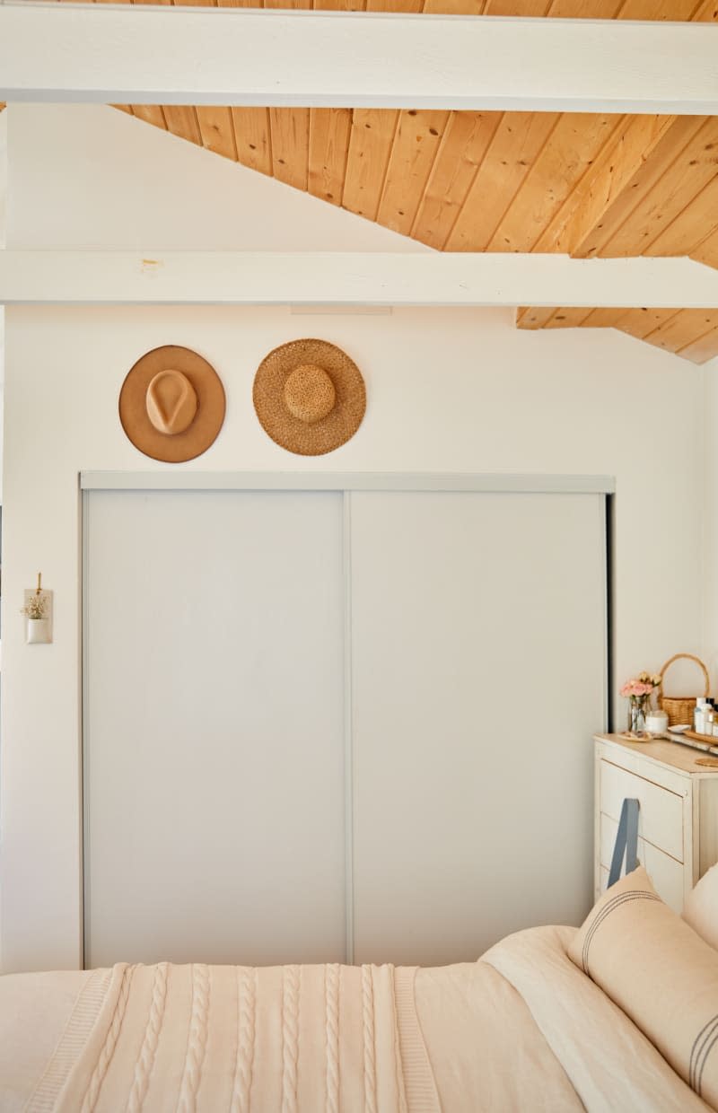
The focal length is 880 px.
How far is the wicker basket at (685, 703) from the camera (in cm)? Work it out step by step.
Edge pixels: (684, 652), (684, 726)
Actual size ≈ 26.2 cm
Apparent size = 726 - 652 = 74 px
Distance = focal length × actual size / apparent size = 880 × 26.2 / 74 = 311.6 cm
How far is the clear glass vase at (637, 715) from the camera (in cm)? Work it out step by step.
Edge pixels: (638, 696), (636, 734)
Actual size ≈ 13.9 cm
Apparent size = √((638 - 636)² + (734 - 696)²) = 38 px
Distance = focal length × actual size / apparent size = 880 × 13.9 / 38 = 321.9 cm
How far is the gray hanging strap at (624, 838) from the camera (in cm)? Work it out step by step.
Edge pixels: (626, 798), (609, 888)
Actual size ≈ 30.2 cm
Apparent size = √((626 - 609)² + (888 - 798)²) = 92 px
Distance = focal length × actual size / apparent size = 880 × 30.2 / 92 = 288.9 cm
